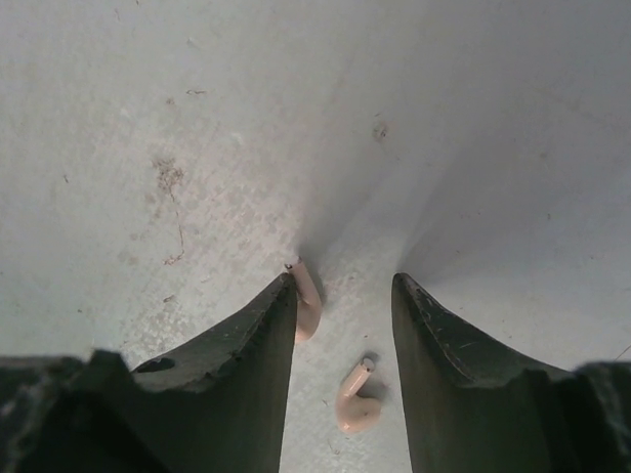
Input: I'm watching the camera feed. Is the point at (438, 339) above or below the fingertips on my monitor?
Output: In the photo, the point at (438, 339) is below the fingertips.
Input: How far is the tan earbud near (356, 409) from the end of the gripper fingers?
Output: About 56 millimeters from the tan earbud near (356, 409).
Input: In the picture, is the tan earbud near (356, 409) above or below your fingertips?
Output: In the picture, the tan earbud near (356, 409) is below the fingertips.
